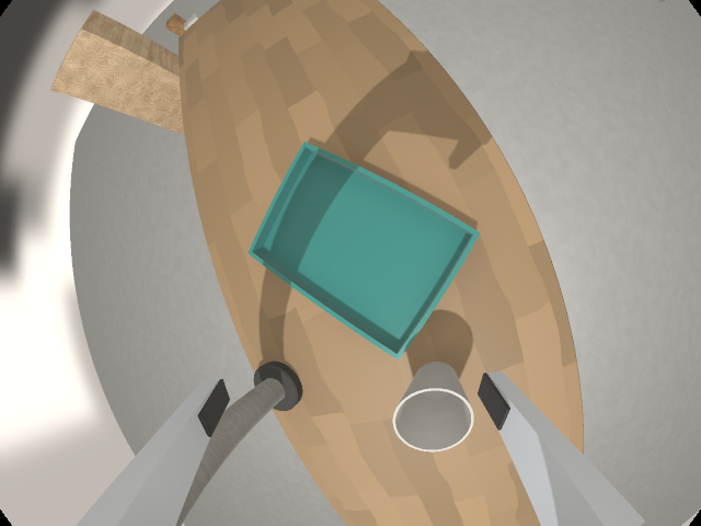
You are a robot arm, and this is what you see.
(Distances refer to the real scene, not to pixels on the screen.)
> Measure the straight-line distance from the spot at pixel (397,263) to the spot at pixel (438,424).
8.6 in
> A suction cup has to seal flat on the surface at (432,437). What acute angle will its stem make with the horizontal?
8°
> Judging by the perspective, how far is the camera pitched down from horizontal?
72°
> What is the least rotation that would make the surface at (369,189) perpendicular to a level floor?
90°
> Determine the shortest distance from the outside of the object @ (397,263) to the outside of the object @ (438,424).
1.2 in
